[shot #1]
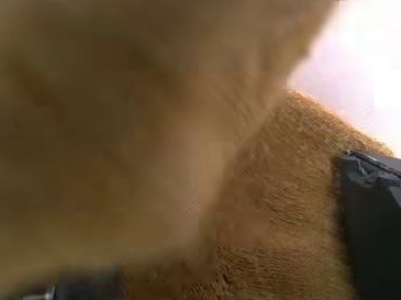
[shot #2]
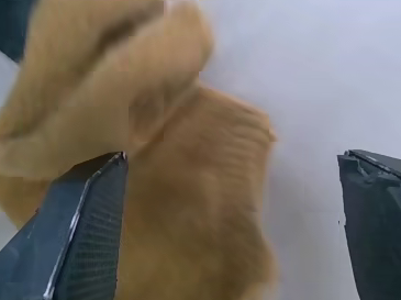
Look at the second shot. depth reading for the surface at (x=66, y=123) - 3.7 in
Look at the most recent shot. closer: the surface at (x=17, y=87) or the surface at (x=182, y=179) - The surface at (x=17, y=87)
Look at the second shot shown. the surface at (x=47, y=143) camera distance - 3.7 in
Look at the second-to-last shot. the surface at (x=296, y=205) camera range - 3.8 in
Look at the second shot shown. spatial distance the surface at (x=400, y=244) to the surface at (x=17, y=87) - 3.3 in
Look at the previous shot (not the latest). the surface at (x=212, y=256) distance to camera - 3.6 in
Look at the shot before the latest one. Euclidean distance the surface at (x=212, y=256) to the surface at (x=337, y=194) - 1.2 in
